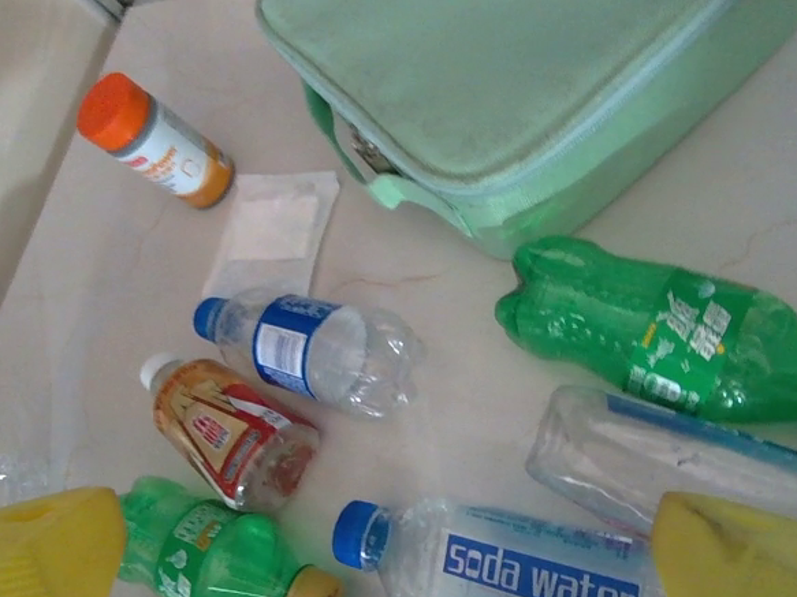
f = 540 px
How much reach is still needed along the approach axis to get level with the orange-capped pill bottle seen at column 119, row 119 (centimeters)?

30.8 cm

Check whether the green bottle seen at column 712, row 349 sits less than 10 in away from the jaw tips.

yep

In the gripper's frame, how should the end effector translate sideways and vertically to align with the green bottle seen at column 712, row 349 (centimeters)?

right 12.5 cm, down 2.7 cm

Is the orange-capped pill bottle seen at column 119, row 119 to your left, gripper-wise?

yep

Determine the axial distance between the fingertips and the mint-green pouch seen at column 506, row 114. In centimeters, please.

18.7 cm

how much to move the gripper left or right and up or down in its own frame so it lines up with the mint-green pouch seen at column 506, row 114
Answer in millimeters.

right 53 mm, up 49 mm

